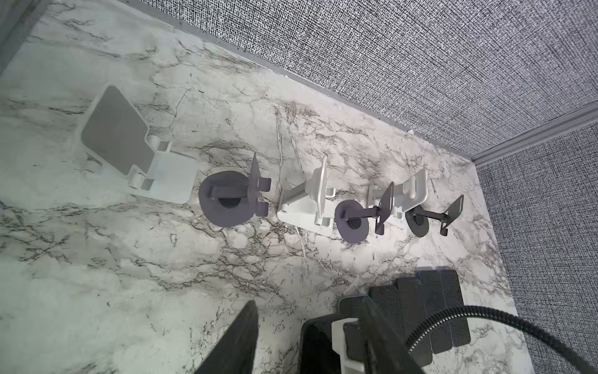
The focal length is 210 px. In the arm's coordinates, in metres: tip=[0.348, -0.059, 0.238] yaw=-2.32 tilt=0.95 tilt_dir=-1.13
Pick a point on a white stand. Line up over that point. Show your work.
White stand: at (306, 211)
Going straight down, the gripper lands at: (226, 294)
Offset right in the picture ~ 0.118 m
Offset up in the picture ~ 0.123 m
Picture right, in the arm's axes = (cos(yaw), sin(yaw)) = (cos(-2.32), sin(-2.32)) = (-0.681, -0.732)
Picture up, in the arm's axes = (-sin(yaw), cos(yaw)) = (0.732, -0.681)
Move = offset right * picture right + offset up * picture up = 0.118 * (-0.681, -0.732) + 0.123 * (0.732, -0.681) = (0.010, -0.170) m
New position = tip + move = (0.348, -0.059) + (0.010, -0.170) = (0.358, -0.229) m
Distance to move = sqrt(0.010**2 + (-0.170)**2) = 0.170 m
Already lined up (within 0.02 m)? 0.170 >= 0.02, so no
